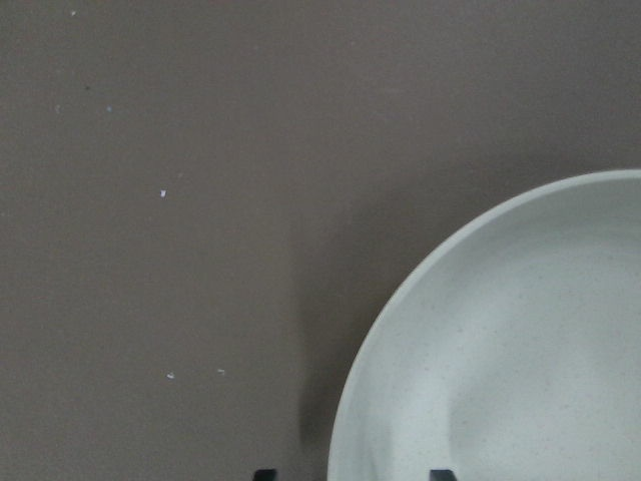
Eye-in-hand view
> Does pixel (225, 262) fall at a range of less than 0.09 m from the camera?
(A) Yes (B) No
B
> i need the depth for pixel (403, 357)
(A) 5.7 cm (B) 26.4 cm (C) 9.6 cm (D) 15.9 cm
D
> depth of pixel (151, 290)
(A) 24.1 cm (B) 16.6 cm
B
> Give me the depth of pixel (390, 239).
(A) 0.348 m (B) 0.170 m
B
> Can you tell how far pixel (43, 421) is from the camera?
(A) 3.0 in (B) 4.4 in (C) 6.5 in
C
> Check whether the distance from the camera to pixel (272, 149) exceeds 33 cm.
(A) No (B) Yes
A
